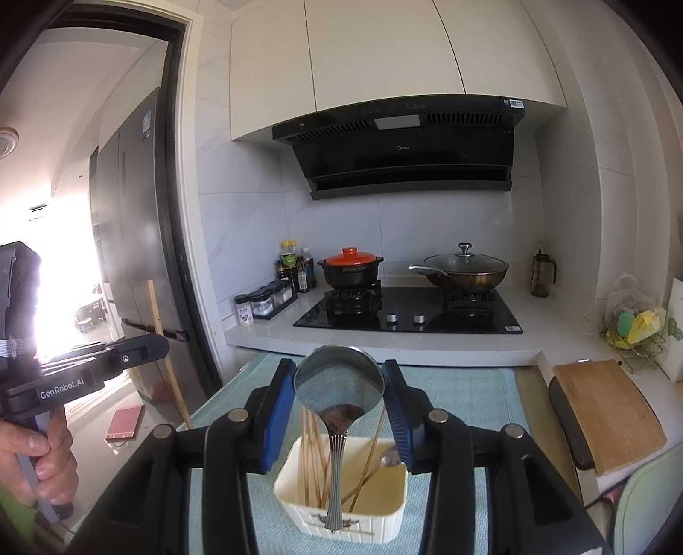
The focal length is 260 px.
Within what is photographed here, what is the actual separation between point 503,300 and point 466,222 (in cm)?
37.6

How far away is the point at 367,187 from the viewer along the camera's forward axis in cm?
102.7

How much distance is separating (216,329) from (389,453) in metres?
0.751

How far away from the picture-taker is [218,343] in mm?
862

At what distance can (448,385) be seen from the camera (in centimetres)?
57.0

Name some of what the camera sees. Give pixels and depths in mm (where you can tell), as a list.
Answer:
- cream utensil box [341,512]
- light blue mat [461,392]: 540 mm
- black hob [405,311]: 891 mm
- wooden cutting board [606,414]
- fridge [136,213]: 825 mm
- red-lidded pot [352,267]: 900 mm

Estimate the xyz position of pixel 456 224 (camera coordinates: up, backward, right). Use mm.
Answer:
(309, -1032, 522)

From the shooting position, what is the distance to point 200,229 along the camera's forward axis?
76.3 centimetres

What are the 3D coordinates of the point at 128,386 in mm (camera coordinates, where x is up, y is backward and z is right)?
(-857, -1778, -1965)

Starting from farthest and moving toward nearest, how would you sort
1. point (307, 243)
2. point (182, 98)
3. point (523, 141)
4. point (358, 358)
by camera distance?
point (307, 243) → point (523, 141) → point (182, 98) → point (358, 358)

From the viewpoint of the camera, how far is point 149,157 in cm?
71.1

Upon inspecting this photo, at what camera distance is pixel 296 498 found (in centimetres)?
29.4

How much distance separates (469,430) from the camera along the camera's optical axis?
6.7cm

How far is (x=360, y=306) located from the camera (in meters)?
0.934

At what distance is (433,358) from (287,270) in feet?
2.593

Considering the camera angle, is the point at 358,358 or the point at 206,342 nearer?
the point at 358,358

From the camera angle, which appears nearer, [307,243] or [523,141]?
[523,141]

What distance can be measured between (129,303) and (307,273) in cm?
98.7
